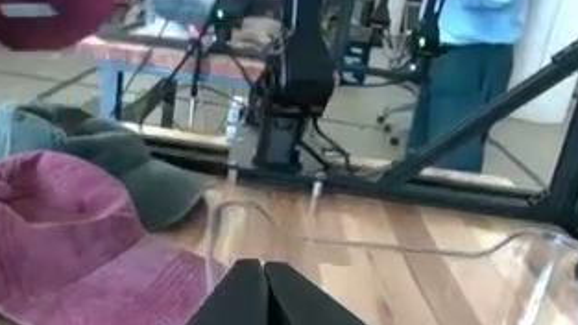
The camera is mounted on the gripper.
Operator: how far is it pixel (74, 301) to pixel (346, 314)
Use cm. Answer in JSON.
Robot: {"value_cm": 39.6}
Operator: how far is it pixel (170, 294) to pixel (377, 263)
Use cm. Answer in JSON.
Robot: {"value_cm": 23.5}
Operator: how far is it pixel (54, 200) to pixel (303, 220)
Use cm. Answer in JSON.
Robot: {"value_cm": 29.0}
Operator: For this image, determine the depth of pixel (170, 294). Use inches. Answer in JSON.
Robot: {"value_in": 18.1}
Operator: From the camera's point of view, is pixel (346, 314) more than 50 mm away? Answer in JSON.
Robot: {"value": true}
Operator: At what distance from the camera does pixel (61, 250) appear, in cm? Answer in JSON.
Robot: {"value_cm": 44.2}
